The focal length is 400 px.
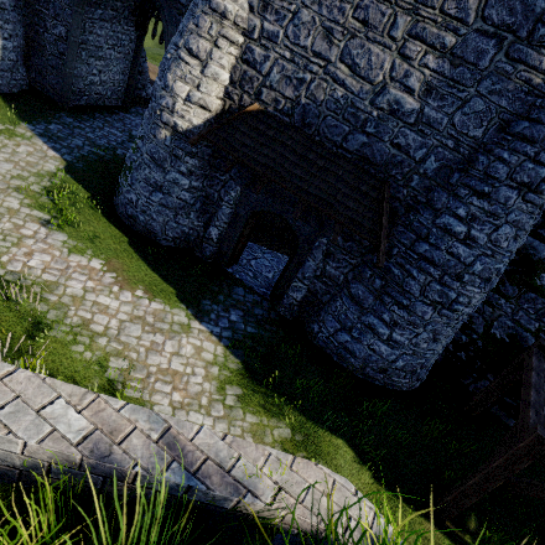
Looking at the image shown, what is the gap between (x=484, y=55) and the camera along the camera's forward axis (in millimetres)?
8452

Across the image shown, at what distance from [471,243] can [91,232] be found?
10631 mm

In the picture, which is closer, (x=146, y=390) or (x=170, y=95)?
(x=146, y=390)

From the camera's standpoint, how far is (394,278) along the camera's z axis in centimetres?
1056

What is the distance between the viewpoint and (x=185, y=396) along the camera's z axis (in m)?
9.11

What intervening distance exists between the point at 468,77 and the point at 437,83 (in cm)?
63

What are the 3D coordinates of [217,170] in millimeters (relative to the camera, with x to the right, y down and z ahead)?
(-1736, -3218, 12219)

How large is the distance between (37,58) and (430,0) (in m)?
17.5

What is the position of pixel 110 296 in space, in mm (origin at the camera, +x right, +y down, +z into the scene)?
(-4276, 618, 10412)

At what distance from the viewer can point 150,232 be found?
13.1 m

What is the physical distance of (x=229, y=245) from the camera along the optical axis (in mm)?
12965

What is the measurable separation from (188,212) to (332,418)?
760cm

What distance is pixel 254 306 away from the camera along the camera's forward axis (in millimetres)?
12616

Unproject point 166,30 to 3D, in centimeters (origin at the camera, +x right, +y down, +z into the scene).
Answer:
(-399, -912, 1436)

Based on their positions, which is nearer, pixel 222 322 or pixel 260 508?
pixel 260 508

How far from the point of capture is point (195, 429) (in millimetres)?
3152

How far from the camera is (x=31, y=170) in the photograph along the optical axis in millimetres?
13197

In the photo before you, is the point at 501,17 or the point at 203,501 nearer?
the point at 203,501

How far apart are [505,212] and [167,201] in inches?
371

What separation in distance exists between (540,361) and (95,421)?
1052 centimetres

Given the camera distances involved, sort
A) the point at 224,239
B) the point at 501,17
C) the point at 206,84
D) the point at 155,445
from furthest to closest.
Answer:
the point at 224,239 > the point at 206,84 > the point at 501,17 > the point at 155,445

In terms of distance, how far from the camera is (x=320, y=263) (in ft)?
39.2

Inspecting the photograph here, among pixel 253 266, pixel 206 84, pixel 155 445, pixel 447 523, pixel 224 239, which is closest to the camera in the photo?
pixel 155 445
